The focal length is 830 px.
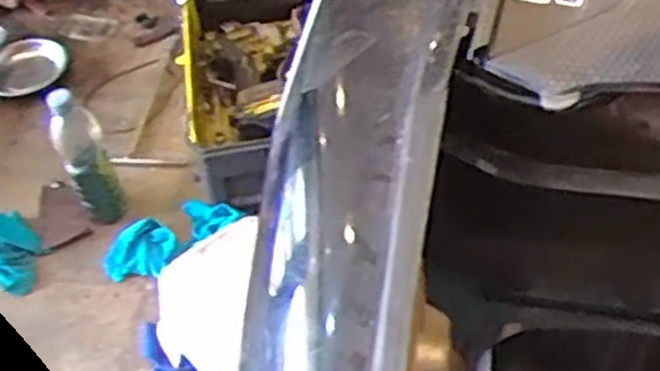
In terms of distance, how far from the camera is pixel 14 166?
61.20 inches

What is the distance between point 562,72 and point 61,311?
1055 millimetres

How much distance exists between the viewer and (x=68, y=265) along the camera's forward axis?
51.38 inches

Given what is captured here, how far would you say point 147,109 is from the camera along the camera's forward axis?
1.590m

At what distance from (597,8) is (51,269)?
1129 mm

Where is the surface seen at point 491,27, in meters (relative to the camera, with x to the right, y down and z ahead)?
(0.066, -0.064, 0.338)

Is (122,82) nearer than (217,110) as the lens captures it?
No

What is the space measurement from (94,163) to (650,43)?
1074 millimetres

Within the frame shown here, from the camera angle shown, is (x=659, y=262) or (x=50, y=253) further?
(x=50, y=253)

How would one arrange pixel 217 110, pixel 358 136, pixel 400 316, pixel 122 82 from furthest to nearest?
pixel 122 82 > pixel 217 110 > pixel 358 136 > pixel 400 316

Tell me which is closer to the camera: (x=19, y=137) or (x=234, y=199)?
(x=234, y=199)

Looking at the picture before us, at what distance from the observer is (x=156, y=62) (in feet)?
5.686

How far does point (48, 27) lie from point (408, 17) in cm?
183.3

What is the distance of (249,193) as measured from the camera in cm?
129.2

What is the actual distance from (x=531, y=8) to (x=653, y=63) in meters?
0.053

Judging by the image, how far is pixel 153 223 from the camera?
1.307 m

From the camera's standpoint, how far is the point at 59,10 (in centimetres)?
202.9

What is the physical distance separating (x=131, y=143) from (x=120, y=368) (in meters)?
0.499

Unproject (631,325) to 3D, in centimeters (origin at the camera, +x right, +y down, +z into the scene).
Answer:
(16.5, 7.6, 45.6)

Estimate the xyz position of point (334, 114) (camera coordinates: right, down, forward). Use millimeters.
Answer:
(2, -30, 348)

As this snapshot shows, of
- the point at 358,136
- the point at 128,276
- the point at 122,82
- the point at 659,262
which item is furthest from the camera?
the point at 122,82

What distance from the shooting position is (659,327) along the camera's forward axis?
0.453 meters

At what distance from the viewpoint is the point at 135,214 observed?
142.5 cm
